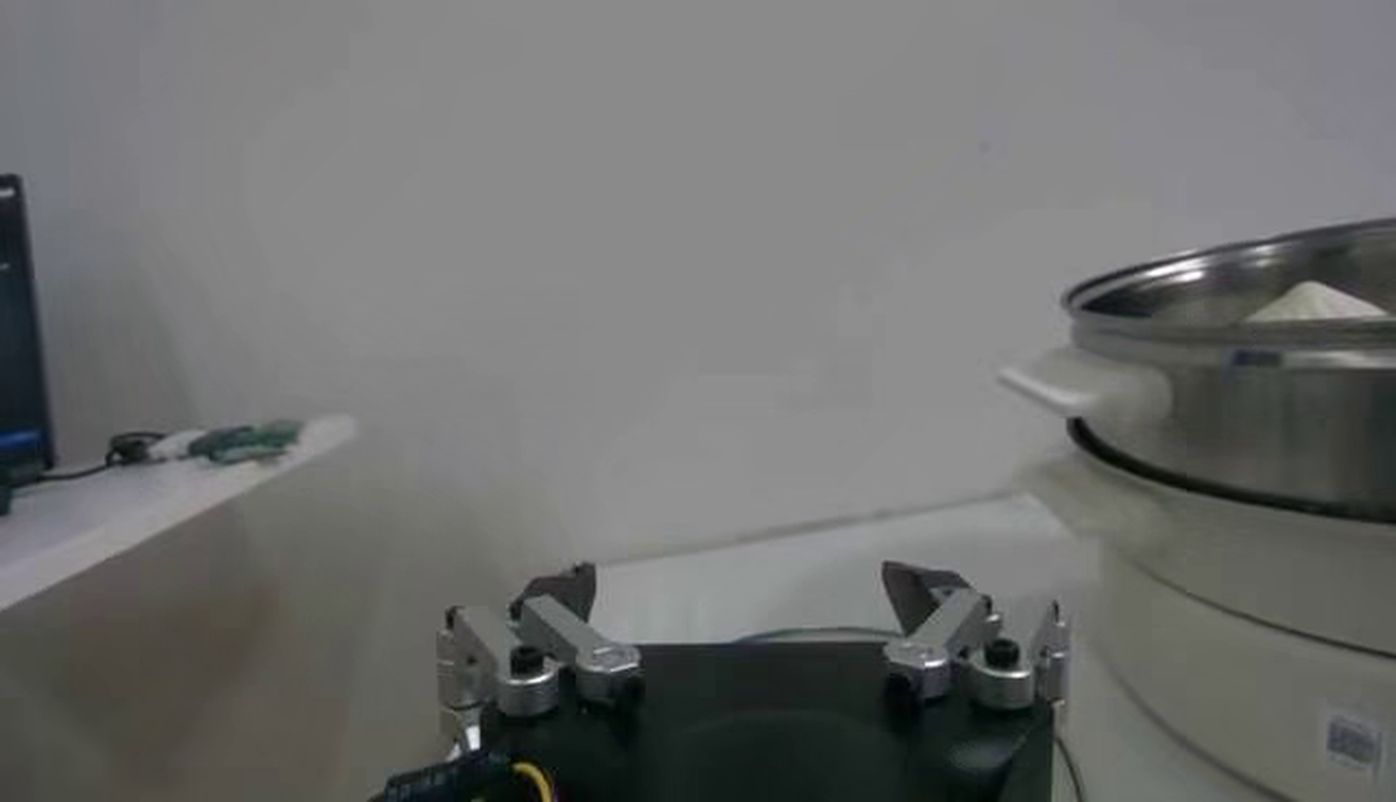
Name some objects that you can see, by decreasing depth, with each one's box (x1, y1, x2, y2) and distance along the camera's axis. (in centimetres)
black monitor: [0, 174, 55, 484]; 57.3 cm
black cable: [26, 432, 166, 484]; 56.3 cm

